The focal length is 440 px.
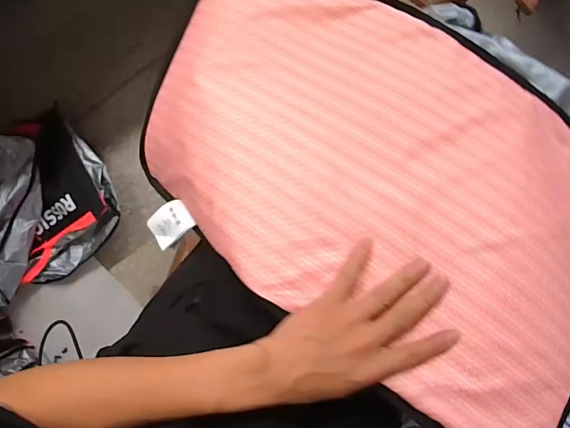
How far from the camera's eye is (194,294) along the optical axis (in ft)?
1.476

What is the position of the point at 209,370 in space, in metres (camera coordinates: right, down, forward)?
(-0.057, 0.127, 0.334)

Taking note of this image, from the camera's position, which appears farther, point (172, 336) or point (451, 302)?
point (172, 336)

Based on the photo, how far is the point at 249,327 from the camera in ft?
1.326

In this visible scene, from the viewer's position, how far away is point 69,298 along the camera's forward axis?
1007 millimetres

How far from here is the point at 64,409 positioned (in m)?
0.296

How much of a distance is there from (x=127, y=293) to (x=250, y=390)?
2.667 ft

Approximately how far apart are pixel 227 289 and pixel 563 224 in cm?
35.7

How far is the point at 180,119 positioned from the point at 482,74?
338 millimetres

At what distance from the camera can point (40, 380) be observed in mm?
300

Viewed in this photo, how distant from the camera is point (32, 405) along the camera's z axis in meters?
0.288

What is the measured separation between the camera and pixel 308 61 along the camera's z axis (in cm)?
44.2

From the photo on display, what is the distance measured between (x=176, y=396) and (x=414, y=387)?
0.209 meters

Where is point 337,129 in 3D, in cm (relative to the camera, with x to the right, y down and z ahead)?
(5.5, -8.3, 43.0)

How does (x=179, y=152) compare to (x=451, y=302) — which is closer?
(x=451, y=302)

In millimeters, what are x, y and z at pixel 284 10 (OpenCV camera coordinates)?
(11, -224, 450)

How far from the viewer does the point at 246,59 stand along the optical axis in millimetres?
450

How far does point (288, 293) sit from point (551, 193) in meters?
0.287

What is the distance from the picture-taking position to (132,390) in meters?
0.315

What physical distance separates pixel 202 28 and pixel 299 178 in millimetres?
214
